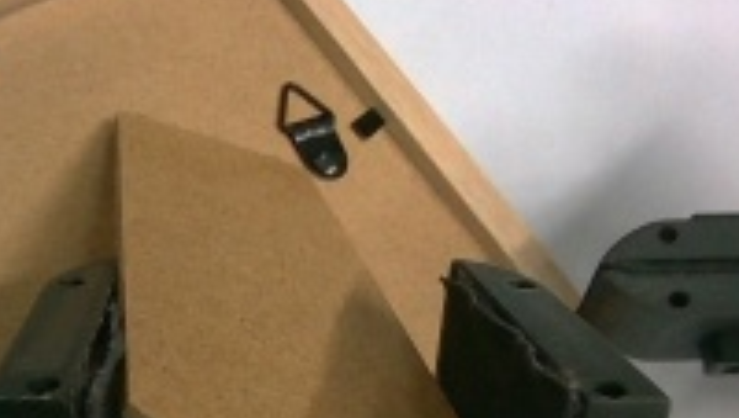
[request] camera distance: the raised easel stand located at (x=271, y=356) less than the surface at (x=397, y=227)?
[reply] Yes
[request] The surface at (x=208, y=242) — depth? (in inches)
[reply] 4 inches
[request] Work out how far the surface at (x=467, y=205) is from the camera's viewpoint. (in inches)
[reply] 6 inches
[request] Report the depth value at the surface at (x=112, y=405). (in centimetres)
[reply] 7 centimetres
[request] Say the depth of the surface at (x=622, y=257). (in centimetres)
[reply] 14 centimetres
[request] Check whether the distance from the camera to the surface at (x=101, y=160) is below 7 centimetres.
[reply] No
